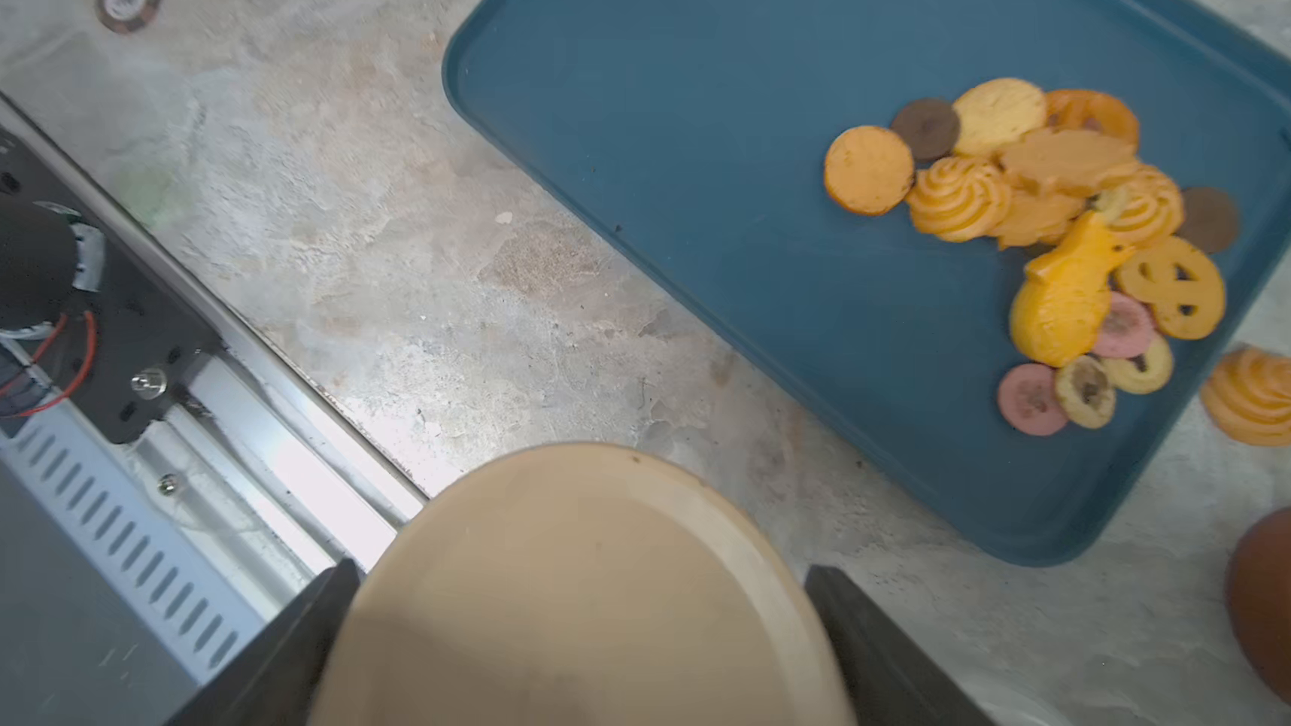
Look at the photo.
Prompt: If you convert top-origin pixel y to y-up coordinates using y' = height - y, which has the smaller y', the brown cookie near (925, 122) or the yellow fish-shaped cookie near (1061, 304)?
1: the brown cookie
2: the yellow fish-shaped cookie
Response: 2

Prompt: If this picture were projected onto a screen, which side would the yellow fish-shaped cookie near (1061, 304) be on for the audience in front: right or left?
1: left
2: right
Response: 2

Prompt: To move the yellow fish-shaped cookie near (1061, 304) closer to the middle of the picture, which way would it have to go, left or right?
1: right
2: left
Response: 2

